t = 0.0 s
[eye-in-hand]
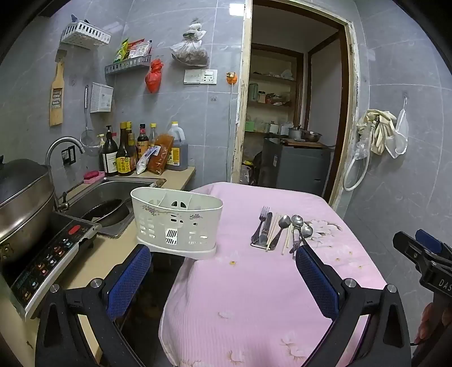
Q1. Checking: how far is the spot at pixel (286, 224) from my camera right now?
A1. Maybe 0.50 m.

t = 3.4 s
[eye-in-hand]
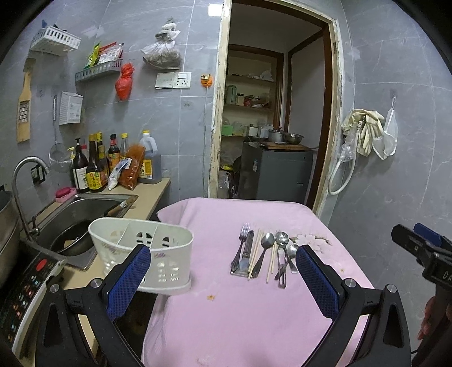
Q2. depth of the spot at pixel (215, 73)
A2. Close to 0.69 m.

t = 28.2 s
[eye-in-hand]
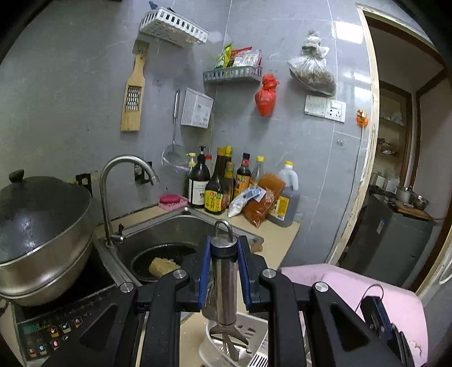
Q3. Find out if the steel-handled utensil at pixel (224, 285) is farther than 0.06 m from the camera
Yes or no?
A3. yes

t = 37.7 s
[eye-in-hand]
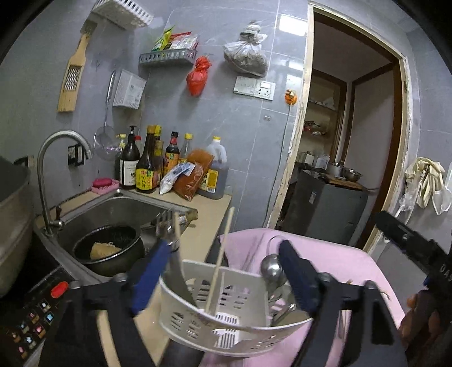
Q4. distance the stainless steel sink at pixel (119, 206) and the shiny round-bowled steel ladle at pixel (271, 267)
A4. 0.60 m

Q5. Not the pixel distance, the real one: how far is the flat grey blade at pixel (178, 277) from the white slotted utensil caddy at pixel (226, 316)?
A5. They're about 0.13 m apart.

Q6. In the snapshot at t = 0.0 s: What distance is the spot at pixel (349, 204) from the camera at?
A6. Somewhere near 1.00 m.

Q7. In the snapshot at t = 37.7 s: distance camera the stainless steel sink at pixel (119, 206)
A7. The depth is 0.58 m.

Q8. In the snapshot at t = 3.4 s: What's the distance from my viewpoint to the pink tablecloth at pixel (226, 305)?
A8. The pink tablecloth at pixel (226, 305) sits about 0.28 m away.

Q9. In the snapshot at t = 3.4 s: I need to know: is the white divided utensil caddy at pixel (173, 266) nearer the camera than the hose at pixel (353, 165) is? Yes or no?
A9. yes

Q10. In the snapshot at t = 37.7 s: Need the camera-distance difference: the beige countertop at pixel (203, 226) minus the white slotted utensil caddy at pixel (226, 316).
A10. By about 0.29 m.

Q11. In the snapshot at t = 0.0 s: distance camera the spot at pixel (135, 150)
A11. About 0.83 m from the camera.

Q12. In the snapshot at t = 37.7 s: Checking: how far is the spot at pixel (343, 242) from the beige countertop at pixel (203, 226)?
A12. Looks like 1.32 m.

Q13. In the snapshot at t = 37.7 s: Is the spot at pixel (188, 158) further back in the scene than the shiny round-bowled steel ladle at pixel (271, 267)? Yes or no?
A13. yes

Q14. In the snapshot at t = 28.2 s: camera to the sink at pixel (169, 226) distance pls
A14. Depth: 0.64 m.

